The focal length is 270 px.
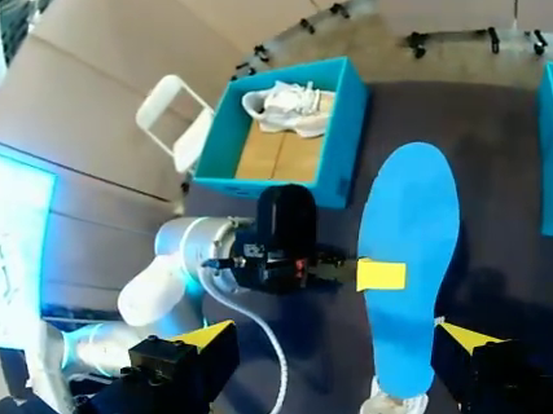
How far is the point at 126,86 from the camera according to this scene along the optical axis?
5.183ft

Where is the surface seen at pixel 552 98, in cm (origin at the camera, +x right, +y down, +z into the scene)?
(43.4, -20.0, 24.7)

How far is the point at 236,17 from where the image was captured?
1903 mm

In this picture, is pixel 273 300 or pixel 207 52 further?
pixel 207 52

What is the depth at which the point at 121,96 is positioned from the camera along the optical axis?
1.573 metres

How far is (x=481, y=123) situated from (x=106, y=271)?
222.4 centimetres

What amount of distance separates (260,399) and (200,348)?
0.663 meters

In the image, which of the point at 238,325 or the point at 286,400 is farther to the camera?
the point at 238,325

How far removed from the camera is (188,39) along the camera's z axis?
5.973ft

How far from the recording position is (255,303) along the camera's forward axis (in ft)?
2.122

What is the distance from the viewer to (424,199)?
204mm

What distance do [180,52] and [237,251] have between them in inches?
83.06

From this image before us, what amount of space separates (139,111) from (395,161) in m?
1.857

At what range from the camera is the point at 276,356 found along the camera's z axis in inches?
22.70

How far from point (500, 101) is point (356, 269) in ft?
1.750

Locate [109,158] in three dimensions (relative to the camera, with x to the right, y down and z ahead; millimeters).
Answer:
(-1189, -350, 1636)

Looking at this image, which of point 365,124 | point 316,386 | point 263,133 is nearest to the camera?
point 316,386

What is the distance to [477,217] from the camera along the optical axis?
1.312 ft

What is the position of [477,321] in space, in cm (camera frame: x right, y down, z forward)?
(34.5, 20.2, 35.3)

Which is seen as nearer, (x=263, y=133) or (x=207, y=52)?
(x=263, y=133)

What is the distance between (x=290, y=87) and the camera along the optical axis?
61.0 cm

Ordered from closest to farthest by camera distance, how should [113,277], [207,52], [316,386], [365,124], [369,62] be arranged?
[316,386] < [365,124] < [369,62] < [113,277] < [207,52]
